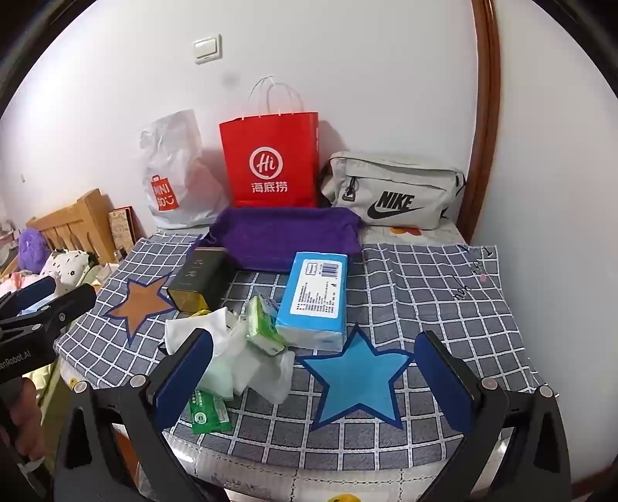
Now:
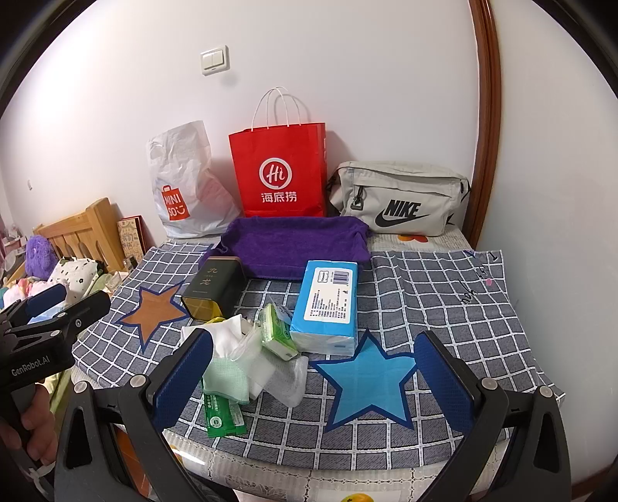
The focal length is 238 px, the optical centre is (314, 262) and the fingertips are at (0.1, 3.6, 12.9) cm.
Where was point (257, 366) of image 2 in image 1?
[242, 361]
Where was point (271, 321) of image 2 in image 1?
[256, 314]
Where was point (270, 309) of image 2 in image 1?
[256, 302]
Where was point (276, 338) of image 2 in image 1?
[261, 332]
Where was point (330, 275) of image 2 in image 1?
[318, 267]
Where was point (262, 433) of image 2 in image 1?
[247, 430]
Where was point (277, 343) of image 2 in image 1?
[262, 337]
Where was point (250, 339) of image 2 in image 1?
[235, 333]
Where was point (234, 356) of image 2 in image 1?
[218, 351]
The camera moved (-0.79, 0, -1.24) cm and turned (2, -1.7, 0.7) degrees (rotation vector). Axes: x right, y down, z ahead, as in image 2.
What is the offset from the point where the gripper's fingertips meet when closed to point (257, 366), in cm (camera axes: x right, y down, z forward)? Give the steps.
Same point in image 1: (242, 361)
Lens distortion: small
Corrected for the turn = (242, 361) rotated by (-2, 1.7, -0.7) degrees = (250, 371)
Parallax in x = 250 - 257 = -7 px, too small to triangulate
Depth by eye ≈ 27.4 cm
Right of the camera ≈ -7.1 cm
Down from the camera ≈ 13.1 cm
Offset = (right, down, depth) - fingertips = (-7.1, 13.1, 27.4) - (0.1, 3.6, 12.9) = (-7.2, 9.5, 14.5) cm
Between the fingers? no
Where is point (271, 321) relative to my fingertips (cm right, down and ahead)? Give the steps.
Same point in image 1: (256, 314)
Lens distortion: small
Corrected for the turn = (256, 314) rotated by (-2, 1.7, -0.7) degrees = (264, 323)
Parallax in x = 264 - 271 = -7 px, too small to triangulate
Depth by eye ≈ 32.4 cm
Right of the camera ≈ -6.0 cm
Down from the camera ≈ 8.2 cm
Offset = (right, down, depth) - fingertips = (-6.0, 8.2, 32.4) - (0.1, 3.6, 12.9) = (-6.1, 4.6, 19.5) cm
Between the fingers? no
